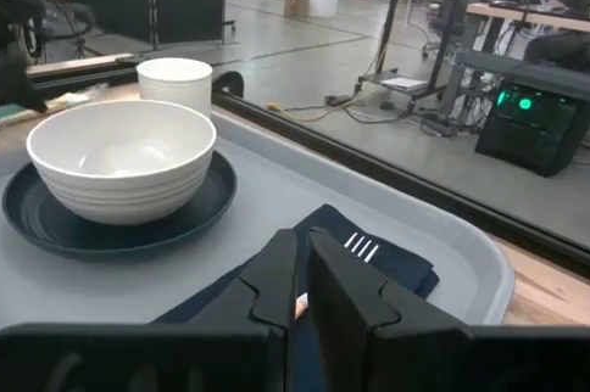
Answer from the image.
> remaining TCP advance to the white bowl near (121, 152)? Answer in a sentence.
In the gripper's forward direction, the gap from the tips to the white bowl near (121, 152) measures 27.1 centimetres.
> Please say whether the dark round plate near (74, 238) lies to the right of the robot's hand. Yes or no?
no
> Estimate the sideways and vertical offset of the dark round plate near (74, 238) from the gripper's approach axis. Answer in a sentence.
Aligning the claw with the dark round plate near (74, 238) in the tool frame takes 16.0 centimetres to the left and 10.2 centimetres down.
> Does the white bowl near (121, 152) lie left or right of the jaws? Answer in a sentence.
Relative to my fingers, the white bowl near (121, 152) is on my left.
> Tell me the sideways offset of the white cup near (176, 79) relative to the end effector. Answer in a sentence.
The side-to-side move that centers the gripper on the white cup near (176, 79) is 10.6 centimetres to the left.
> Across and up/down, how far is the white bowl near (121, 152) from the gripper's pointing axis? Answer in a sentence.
In gripper coordinates, pointing the fingers straight at the white bowl near (121, 152) calls for a shift of 14.8 centimetres to the left and 5.9 centimetres down.
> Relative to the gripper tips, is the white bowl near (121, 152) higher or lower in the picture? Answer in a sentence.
The white bowl near (121, 152) is higher in the picture.
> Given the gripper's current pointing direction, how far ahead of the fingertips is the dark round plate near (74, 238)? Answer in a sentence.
Along the tool axis, the dark round plate near (74, 238) sits beyond the tool tip by 18.0 centimetres.
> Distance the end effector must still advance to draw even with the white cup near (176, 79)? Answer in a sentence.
The along-axis distance from the fingertips to the white cup near (176, 79) works out to 34.7 centimetres.
